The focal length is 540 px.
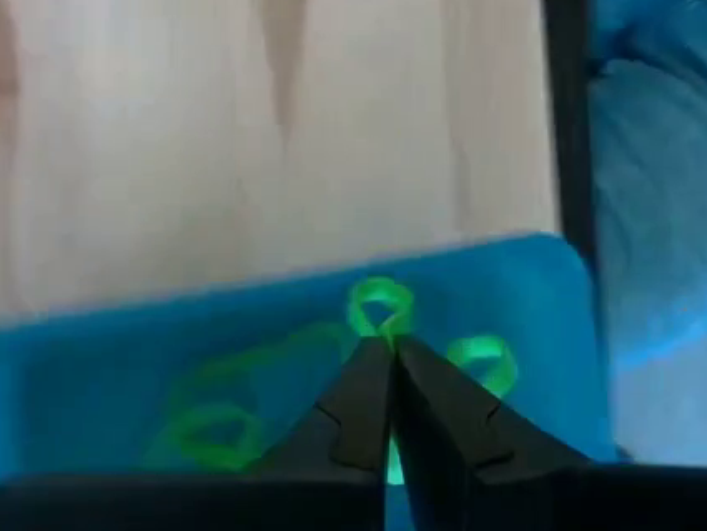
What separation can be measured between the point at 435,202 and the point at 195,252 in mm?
98

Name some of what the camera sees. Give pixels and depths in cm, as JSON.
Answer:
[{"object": "teal basket", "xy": [7, 400], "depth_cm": 17.0}]

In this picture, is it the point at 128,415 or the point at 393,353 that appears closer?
the point at 393,353

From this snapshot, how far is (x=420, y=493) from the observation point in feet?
0.26

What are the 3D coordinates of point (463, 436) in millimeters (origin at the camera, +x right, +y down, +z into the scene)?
(13, 21, 65)

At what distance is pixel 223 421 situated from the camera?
0.19 m

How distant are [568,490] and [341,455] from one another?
0.03m

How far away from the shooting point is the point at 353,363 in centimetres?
9.0

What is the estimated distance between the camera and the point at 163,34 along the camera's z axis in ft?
0.63

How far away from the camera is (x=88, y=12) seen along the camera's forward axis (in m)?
0.18

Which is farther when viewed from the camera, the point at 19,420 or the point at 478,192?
the point at 478,192

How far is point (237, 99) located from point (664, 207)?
30.0cm

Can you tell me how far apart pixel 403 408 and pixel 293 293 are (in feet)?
0.40

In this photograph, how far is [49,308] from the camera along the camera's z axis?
17.7 cm

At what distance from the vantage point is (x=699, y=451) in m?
1.08

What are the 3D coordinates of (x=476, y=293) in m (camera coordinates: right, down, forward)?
(0.048, 0.011, 0.209)

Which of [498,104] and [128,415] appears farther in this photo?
[498,104]

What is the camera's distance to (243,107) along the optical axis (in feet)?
0.66
